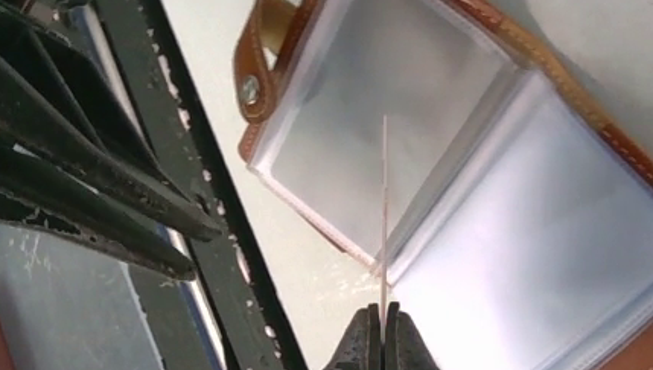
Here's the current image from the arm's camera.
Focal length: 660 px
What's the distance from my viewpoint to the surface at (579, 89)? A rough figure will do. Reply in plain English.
From the look of it, the surface at (579, 89) is 7 in from the camera.
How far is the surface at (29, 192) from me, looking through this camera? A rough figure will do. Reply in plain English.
The camera depth at the surface at (29, 192) is 7 in.
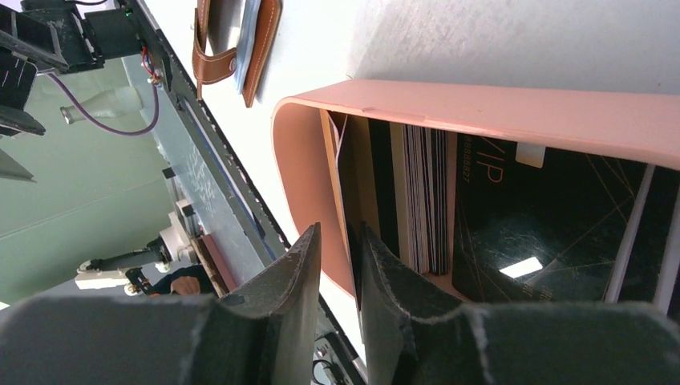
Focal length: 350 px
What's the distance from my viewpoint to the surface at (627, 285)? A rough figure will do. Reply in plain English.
From the look of it, the surface at (627, 285) is 4 in from the camera.
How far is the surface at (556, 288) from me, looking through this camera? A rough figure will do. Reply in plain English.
The camera depth at the surface at (556, 288) is 4 in.
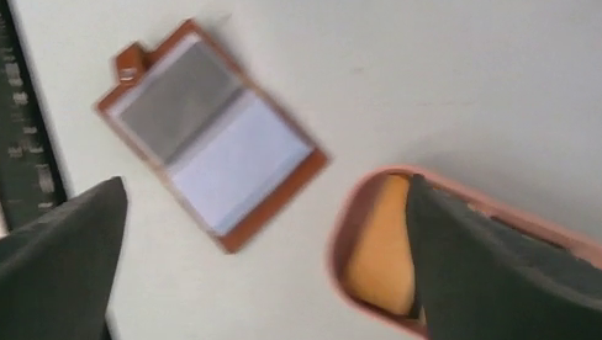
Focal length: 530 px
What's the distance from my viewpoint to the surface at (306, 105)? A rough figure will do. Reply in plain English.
From the look of it, the surface at (306, 105) is 16 in from the camera.
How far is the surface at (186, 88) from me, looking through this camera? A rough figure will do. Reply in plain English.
The camera depth at the surface at (186, 88) is 16 in.
